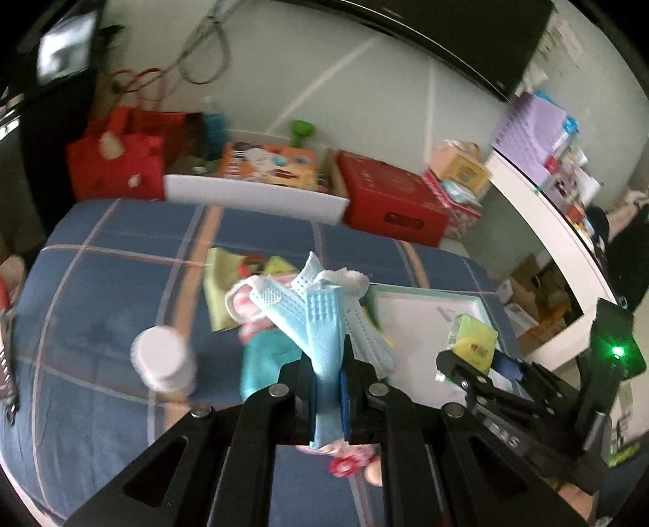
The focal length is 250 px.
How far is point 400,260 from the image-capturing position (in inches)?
20.73

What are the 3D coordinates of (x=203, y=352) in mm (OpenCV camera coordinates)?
(-150, 92, 278)

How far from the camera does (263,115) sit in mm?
612

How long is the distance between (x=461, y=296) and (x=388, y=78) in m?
0.652

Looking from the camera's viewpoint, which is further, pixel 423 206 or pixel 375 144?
pixel 375 144

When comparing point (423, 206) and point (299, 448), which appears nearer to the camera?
point (299, 448)

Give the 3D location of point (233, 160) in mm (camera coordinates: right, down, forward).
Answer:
(-215, -283, 522)

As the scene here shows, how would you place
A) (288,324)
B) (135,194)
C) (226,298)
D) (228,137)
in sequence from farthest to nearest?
(228,137)
(135,194)
(226,298)
(288,324)

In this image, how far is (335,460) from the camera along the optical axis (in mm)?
236

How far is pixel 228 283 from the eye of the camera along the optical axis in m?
0.344

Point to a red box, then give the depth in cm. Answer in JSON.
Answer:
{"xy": [394, 199], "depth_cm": 62.0}

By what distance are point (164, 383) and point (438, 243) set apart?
79.0 cm

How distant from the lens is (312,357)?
0.310ft

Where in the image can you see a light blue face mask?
(321, 320)

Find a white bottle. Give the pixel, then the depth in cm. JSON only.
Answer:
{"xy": [164, 361], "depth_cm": 17.2}

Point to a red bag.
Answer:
(118, 162)

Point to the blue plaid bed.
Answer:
[102, 284]

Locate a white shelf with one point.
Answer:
[548,227]

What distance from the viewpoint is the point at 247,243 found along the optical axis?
0.411 metres

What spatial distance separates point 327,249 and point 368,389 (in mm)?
400

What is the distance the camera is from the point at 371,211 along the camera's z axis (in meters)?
0.620

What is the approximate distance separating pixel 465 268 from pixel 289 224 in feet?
1.570

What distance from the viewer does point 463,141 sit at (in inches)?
28.70
